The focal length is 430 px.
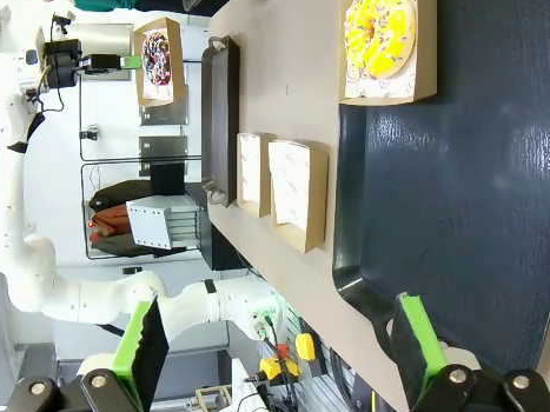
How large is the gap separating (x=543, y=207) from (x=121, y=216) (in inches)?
161.05

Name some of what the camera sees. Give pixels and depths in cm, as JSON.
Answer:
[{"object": "boxed yellow donut", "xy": [379, 28], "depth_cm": 36.5}, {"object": "black tray", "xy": [503, 133], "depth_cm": 28.7}]

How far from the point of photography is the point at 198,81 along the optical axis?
4196 millimetres

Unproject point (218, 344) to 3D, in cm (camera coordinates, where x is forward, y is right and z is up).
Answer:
(474.5, -64.8, -160.2)

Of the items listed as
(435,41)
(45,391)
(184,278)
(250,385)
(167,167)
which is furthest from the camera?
(184,278)

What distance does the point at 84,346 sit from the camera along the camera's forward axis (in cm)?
423.9

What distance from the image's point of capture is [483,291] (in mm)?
317

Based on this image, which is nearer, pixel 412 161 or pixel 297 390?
pixel 412 161

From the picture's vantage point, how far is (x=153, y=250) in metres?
4.119

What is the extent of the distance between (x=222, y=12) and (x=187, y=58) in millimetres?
3270

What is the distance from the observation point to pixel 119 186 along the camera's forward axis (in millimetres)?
4009

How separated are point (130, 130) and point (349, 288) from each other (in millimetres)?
3994

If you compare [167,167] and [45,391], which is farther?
[167,167]

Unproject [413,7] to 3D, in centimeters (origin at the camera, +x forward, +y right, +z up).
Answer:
(32.3, 11.9, 16.8)

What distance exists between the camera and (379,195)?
445 mm

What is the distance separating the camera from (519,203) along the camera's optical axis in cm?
27.8

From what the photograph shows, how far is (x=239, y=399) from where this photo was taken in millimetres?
1303

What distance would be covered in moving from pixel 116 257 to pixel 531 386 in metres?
4.543
